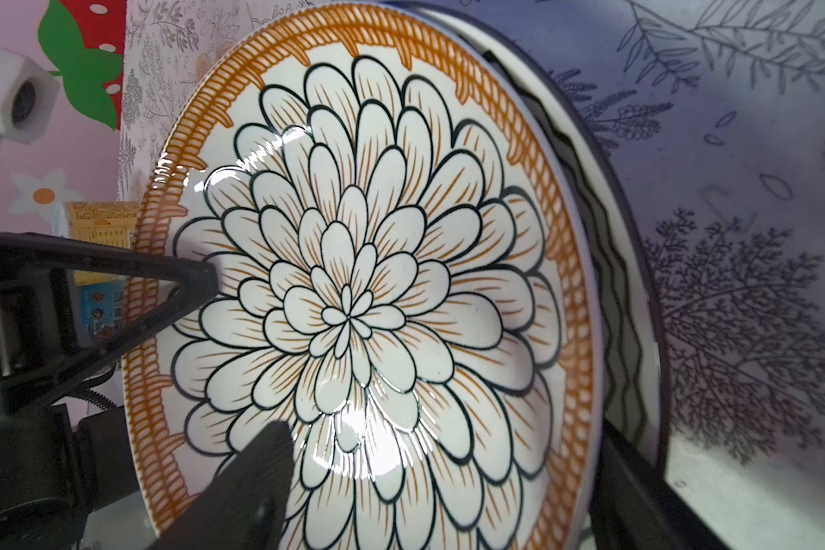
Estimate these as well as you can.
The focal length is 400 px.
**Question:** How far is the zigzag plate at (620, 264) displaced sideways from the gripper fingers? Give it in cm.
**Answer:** right by 4.2

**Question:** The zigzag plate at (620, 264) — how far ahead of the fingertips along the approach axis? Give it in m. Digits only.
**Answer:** 0.013

